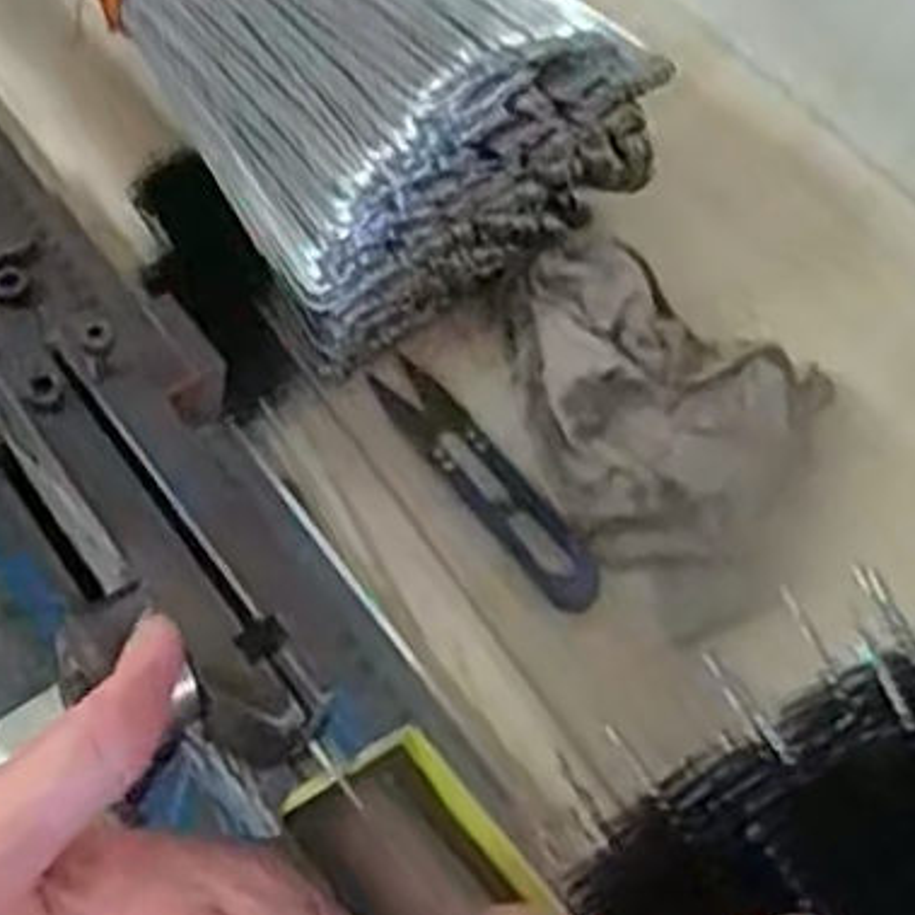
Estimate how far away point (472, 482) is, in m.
0.518
